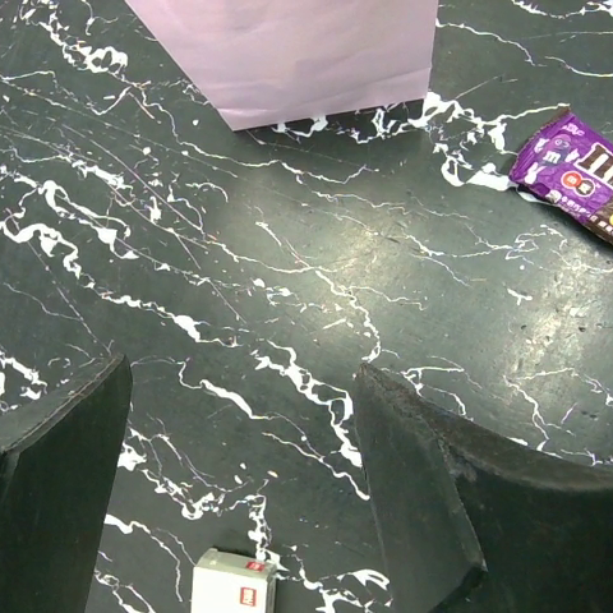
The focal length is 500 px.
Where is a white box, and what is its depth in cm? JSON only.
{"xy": [235, 588], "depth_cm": 35.2}
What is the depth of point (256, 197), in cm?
39.8
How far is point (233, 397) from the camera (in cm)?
39.5
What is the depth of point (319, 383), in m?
0.376
